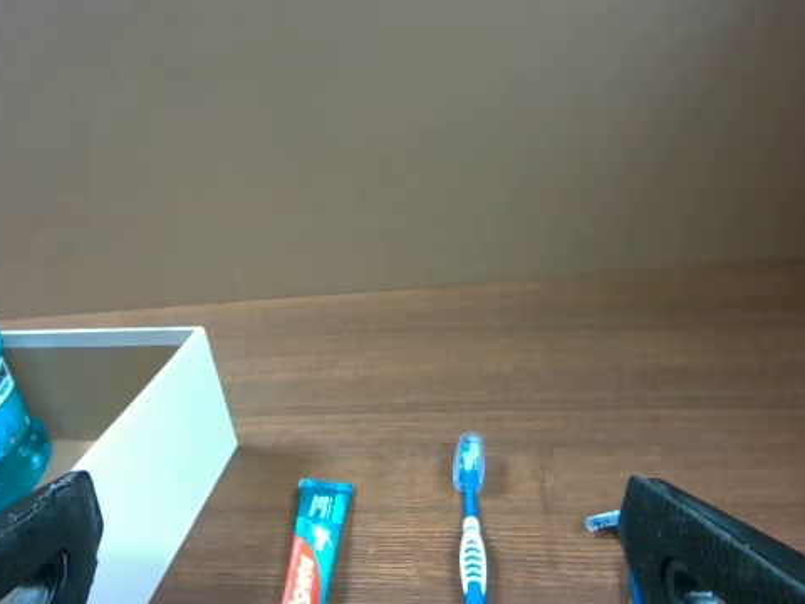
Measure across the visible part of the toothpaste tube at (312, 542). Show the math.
Real span ≈ 2.4 cm
Endpoints: (294, 540), (337, 546)
Span in the image = √((337 − 294)² + (546 − 540)²) = 43 px
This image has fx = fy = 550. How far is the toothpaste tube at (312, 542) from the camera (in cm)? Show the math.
Depth = focal length × real span ÷ span in the image = 550 × 2.4 ÷ 43 = 30.7 cm
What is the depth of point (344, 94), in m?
0.536
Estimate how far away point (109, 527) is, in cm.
26.2
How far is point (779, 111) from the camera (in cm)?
51.5
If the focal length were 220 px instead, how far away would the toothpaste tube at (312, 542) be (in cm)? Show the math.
Depth = focal length × real span ÷ span in the image = 220 × 2.4 ÷ 43 = 12.3 cm
